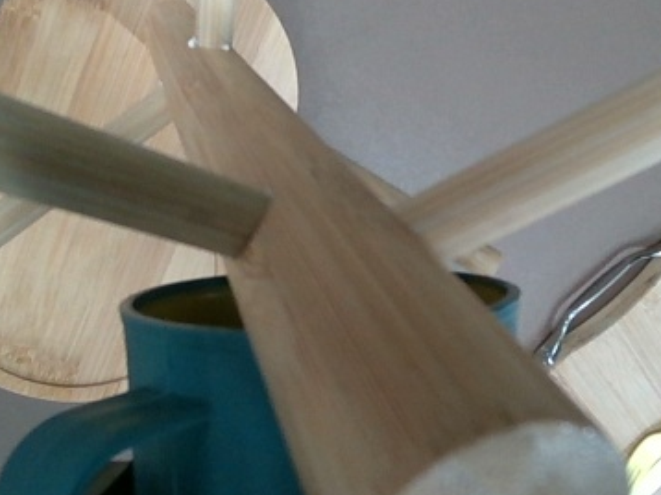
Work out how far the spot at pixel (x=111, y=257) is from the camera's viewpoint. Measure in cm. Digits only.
33.1
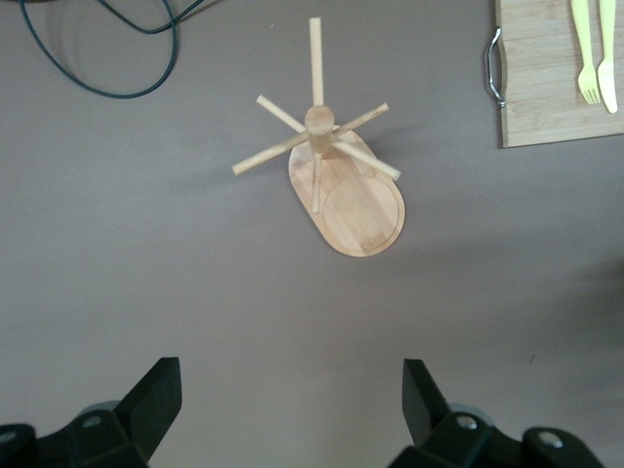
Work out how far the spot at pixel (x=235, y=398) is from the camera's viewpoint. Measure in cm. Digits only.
64.6
